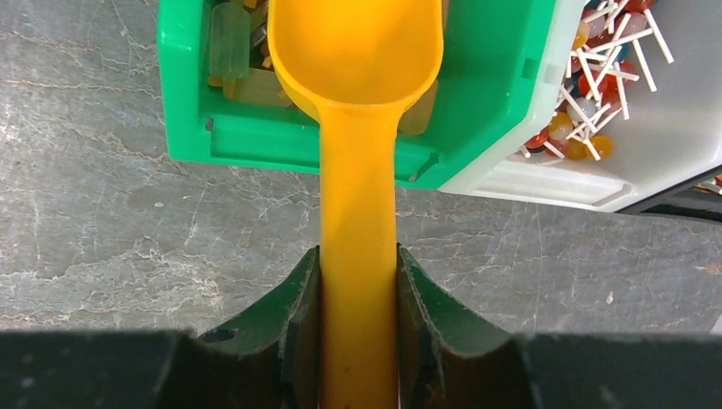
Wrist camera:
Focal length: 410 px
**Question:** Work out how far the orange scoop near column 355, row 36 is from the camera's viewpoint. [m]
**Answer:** That's 0.145 metres.

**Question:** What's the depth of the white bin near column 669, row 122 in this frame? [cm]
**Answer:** Close to 20.8 centimetres.

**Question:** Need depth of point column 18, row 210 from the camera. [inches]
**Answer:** Somewhere near 6.9 inches.

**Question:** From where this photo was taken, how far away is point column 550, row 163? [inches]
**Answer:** Looks like 8.5 inches.

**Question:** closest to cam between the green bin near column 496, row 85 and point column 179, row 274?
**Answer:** The green bin near column 496, row 85 is closer.

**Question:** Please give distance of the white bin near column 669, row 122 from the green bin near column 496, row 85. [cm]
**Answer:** Just about 12.0 centimetres.

